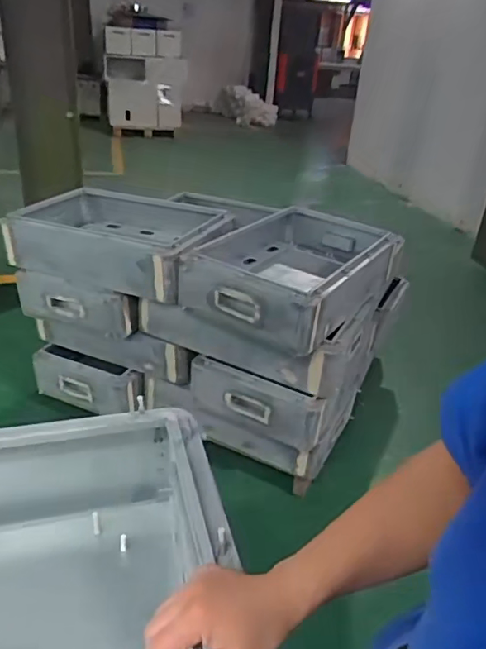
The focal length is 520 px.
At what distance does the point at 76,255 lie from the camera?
4.981ft

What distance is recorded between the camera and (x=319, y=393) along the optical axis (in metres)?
1.447

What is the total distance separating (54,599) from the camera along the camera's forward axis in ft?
1.821

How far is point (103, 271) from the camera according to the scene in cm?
148.6

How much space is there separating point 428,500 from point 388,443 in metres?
1.484

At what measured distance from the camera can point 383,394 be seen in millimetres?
2157

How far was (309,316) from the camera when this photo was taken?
124.0 centimetres

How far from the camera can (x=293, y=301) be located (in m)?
1.284

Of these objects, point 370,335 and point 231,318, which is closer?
point 231,318

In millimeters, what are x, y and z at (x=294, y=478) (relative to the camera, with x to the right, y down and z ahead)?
(163, 485, 1657)

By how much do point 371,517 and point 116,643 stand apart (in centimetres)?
29.6

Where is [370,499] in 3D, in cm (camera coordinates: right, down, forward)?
(10.3, 14.1, 42.4)

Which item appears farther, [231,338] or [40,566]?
[231,338]

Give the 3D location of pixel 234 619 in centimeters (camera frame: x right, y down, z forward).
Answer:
(-0.6, 19.7, 35.1)

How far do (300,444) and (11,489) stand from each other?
0.964 meters

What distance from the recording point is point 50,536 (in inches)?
24.34

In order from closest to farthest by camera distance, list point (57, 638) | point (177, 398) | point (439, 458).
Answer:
point (439, 458), point (57, 638), point (177, 398)

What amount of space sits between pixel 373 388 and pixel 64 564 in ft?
5.548

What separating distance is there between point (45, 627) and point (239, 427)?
1.061 m

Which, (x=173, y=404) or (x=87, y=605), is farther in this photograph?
(x=173, y=404)

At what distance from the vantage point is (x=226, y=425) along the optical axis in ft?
5.212

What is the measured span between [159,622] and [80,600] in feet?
0.755

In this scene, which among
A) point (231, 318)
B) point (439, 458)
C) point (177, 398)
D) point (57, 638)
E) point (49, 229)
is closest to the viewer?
point (439, 458)
